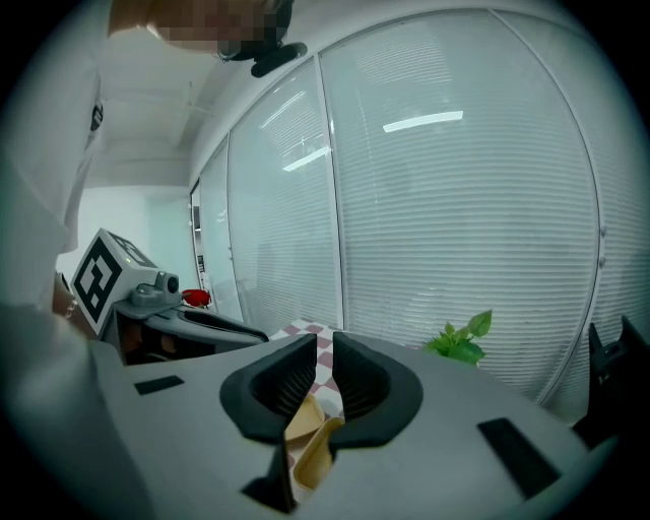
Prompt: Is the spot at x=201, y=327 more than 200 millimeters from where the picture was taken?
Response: no

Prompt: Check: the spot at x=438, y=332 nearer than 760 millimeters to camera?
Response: yes

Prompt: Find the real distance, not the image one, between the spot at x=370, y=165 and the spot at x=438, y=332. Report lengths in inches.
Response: 26.8 inches

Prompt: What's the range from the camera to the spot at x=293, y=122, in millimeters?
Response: 697 millimeters

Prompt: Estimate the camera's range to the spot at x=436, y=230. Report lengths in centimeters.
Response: 43.7 centimeters

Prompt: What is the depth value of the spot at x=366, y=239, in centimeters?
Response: 58.9 centimeters

